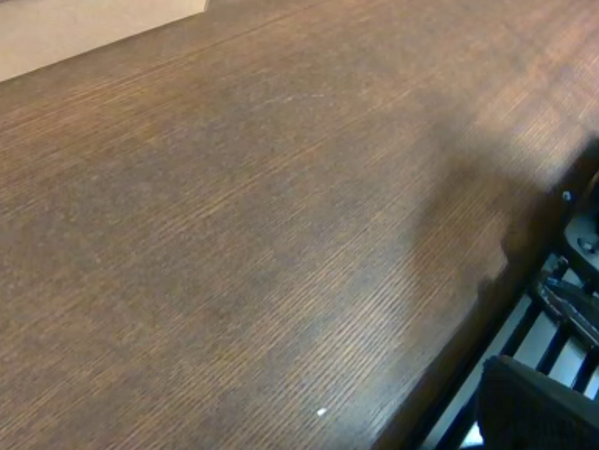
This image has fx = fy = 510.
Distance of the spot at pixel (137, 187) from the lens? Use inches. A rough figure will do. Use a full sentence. From where the picture was taken, the spot at pixel (137, 187) is about 11 in away.
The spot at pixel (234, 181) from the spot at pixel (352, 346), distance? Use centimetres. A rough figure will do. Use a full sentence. As the crow flies, the spot at pixel (234, 181) to the spot at pixel (352, 346) is 11 cm.
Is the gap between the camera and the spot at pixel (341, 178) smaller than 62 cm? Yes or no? Yes
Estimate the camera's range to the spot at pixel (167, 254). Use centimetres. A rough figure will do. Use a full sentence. Relative to the camera, the spot at pixel (167, 254) sits at a depth of 26 cm.
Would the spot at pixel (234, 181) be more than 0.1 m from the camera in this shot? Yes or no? Yes
